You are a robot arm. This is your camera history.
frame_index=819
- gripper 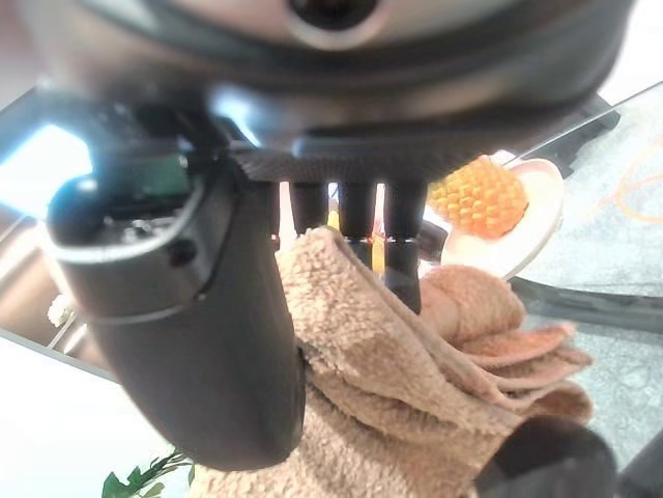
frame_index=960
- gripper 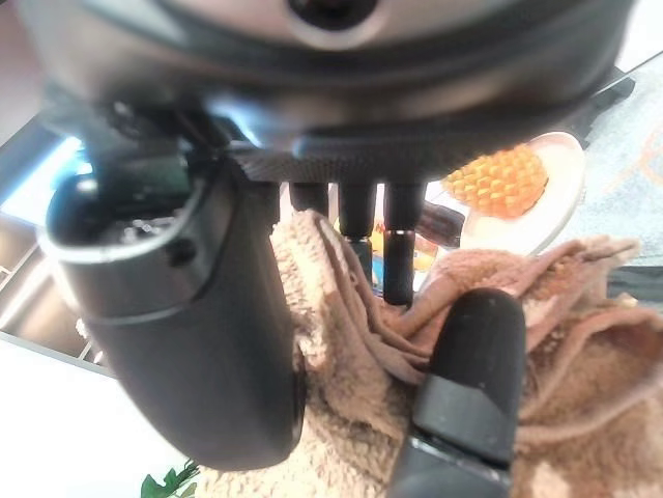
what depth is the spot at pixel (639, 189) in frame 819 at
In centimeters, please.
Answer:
54.9 centimeters
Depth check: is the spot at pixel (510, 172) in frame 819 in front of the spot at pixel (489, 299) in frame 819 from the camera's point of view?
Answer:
no
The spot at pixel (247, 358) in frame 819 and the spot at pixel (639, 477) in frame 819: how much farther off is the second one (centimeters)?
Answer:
14.9 centimeters
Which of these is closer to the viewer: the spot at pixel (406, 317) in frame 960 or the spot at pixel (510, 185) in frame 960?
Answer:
the spot at pixel (406, 317) in frame 960
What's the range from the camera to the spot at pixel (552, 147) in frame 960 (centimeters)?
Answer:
34.5 centimeters
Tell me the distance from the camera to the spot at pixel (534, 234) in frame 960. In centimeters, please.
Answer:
32.9 centimeters
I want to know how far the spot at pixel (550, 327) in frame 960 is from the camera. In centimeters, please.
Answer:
9.5 centimeters
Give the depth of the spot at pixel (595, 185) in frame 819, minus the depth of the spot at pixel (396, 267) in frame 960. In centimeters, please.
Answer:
47.7 centimeters
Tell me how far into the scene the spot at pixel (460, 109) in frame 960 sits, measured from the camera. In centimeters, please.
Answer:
5.0 centimeters
